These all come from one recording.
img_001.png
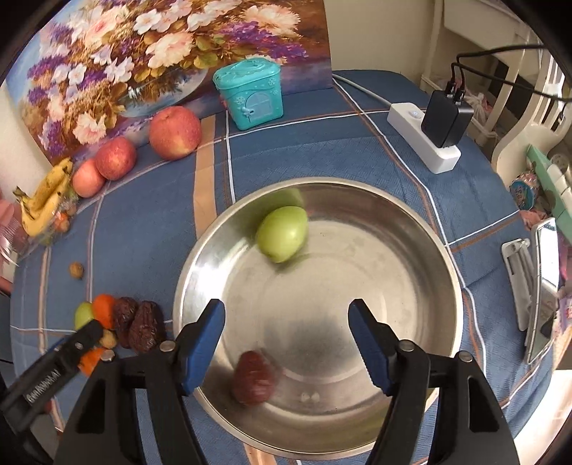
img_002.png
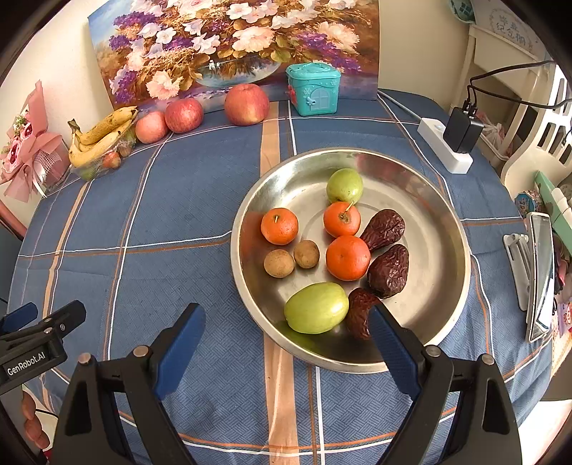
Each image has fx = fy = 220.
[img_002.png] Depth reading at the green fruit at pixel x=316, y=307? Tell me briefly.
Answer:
I'd say 15.4 centimeters.
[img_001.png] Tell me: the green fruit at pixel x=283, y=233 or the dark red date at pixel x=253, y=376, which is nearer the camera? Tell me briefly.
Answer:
The dark red date sits closer.
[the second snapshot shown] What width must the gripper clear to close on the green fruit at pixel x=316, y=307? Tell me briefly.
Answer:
Approximately 5.0 centimeters.
